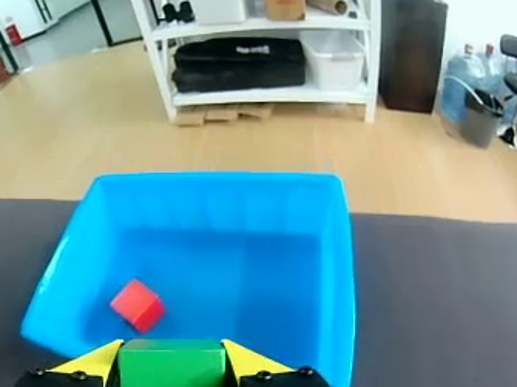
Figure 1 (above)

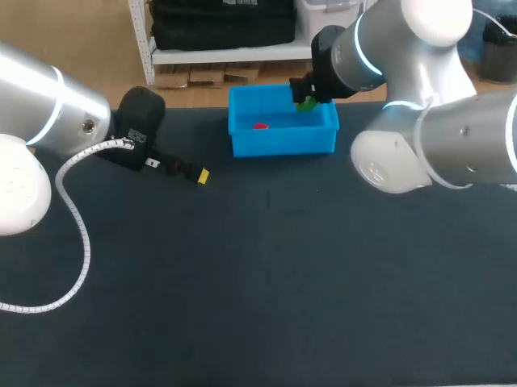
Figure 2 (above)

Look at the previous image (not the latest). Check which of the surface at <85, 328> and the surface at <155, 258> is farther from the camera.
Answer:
The surface at <155, 258>, by depth.
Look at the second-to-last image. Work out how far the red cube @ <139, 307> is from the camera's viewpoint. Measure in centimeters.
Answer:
Around 23 centimetres.
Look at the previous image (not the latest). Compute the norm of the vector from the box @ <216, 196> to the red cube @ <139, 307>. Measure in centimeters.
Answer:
Around 12 centimetres.
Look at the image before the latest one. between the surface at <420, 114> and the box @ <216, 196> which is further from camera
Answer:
The surface at <420, 114> lies farther out.
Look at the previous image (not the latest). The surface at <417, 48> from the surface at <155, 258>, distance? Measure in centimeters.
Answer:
roughly 175 centimetres
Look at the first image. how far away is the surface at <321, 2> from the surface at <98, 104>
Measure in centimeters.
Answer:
My estimate is 165 centimetres.
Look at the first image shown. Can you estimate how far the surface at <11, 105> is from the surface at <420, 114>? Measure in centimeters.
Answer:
~337 centimetres
